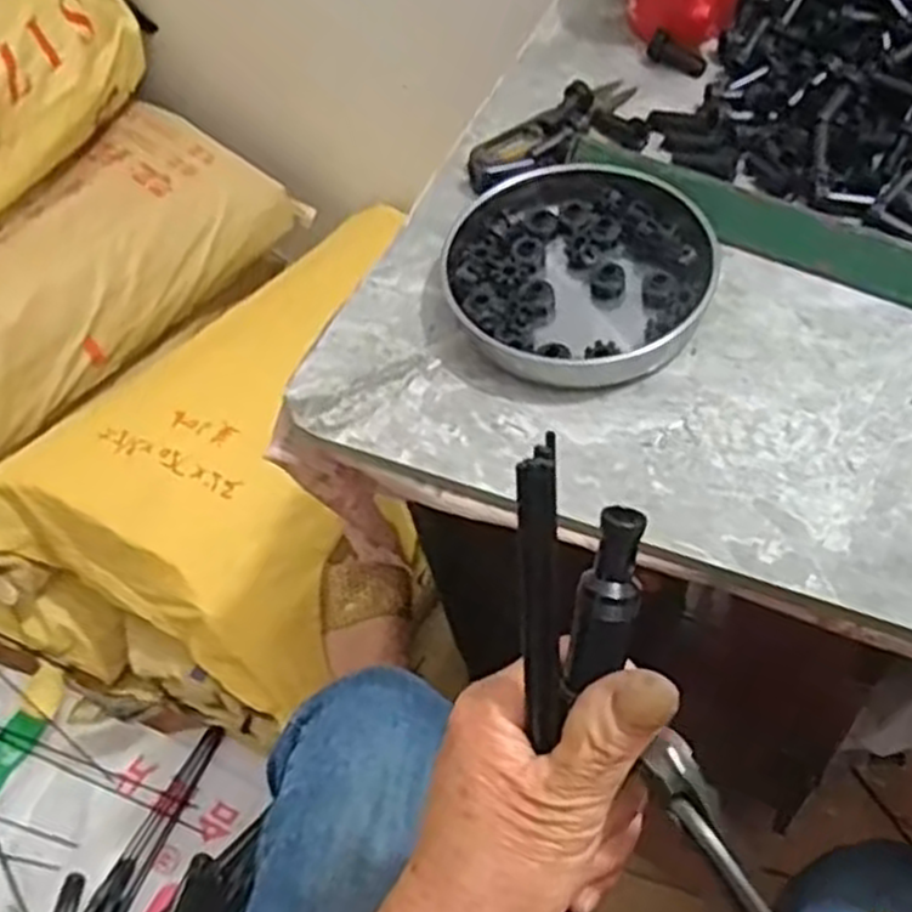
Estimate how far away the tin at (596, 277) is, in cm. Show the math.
Edge pixels: (440, 276), (718, 276)
Physical size: about 14.6 cm
Size in pixels = 718 - 440 = 278 px
Focal length: about 950 px
Depth = focal length * physical size / size in pixels = 950 * 14.6 / 278 = 49.9 cm
